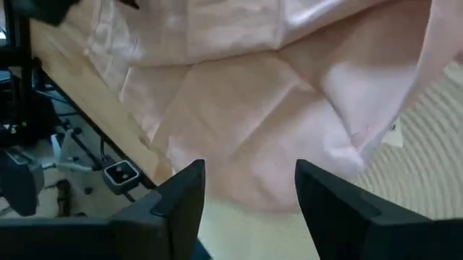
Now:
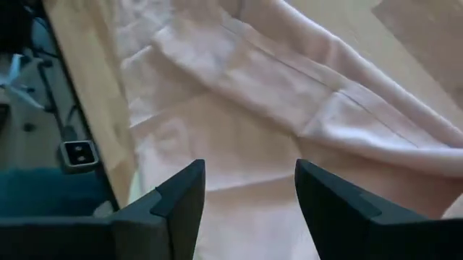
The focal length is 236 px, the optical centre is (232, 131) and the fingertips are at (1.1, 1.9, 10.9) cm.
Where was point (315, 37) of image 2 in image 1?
out of view
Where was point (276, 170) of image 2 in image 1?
[278, 92]
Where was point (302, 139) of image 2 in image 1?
[281, 49]
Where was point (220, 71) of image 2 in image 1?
[185, 43]
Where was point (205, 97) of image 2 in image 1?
[192, 73]
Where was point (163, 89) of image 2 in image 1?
[159, 93]
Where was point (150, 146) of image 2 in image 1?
[174, 146]
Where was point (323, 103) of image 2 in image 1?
[280, 4]
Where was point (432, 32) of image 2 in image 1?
out of view
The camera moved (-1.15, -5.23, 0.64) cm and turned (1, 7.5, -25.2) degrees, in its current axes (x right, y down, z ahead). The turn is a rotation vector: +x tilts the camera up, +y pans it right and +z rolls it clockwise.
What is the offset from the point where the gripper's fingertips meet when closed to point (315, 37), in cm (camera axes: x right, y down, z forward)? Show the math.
Match in image 1: out of view, so can't triangulate
Depth by eye ~ 22.5 cm
Right of the camera = (x - centre x) * depth / focal length = (315 - 232) * 22.5 / 236 = 7.9 cm
Down from the camera = (y - centre y) * depth / focal length = (37 - 131) * 22.5 / 236 = -9.0 cm
From the fingertips = (right, down, depth) - fingertips = (7.9, -9.0, 22.5) - (1.1, 1.9, 10.9) = (6.8, -10.9, 11.6) cm
If I closed now, would that point be between the fingertips? no
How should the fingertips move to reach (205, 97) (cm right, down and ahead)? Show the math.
Match in image 1: (192, 73)
Lens distortion: small
Without the rotation = (192, 73) rotated by (-1, -7.5, 25.2) degrees = (189, 57)
Shift in y = 57 - 97 = -40 px
Pixels from centre = 57 - 131 = -74 px
Depth = (focal length * move down - pixels from centre * move ahead) / shift = (236 * (-5.23) - (-74) * 0.64) / (-40) = (-1234.28 - (-47.36)) / (-40) = -1186.92 / (-40) = 29.7 cm
Right of the camera = (x - centre x) * depth / focal length = (205 - 232) * 29.7 / 236 = -3.4 cm
Down from the camera = (y - centre y) * depth / focal length = (97 - 131) * 29.7 / 236 = -4.3 cm
From the fingertips = (right, down, depth) - fingertips = (-3.4, -4.3, 29.7) - (1.1, 1.9, 10.9) = (-4.5, -6.2, 18.8) cm
If I closed now, would that point be between the fingertips? no
